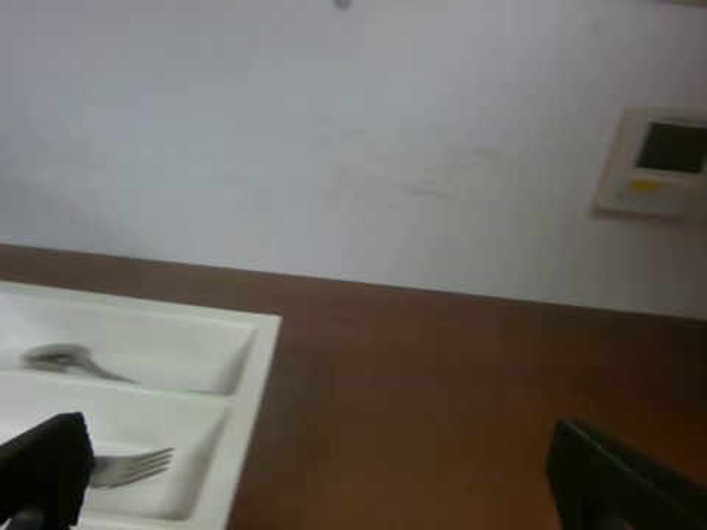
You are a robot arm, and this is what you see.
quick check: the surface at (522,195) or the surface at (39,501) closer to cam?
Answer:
The surface at (39,501) is the nearer one.
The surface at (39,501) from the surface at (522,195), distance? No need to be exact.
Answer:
It's about 61 cm.
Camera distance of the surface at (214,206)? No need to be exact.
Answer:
Roughly 61 cm.
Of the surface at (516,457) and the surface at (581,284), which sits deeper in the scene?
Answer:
The surface at (581,284) is further away.
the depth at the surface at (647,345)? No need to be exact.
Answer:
Maybe 61 cm.
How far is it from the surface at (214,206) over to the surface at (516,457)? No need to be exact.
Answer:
Roughly 44 cm in a straight line.
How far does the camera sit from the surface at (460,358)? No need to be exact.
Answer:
The depth is 52 cm.
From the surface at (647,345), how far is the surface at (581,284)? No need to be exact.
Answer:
I get 11 cm.
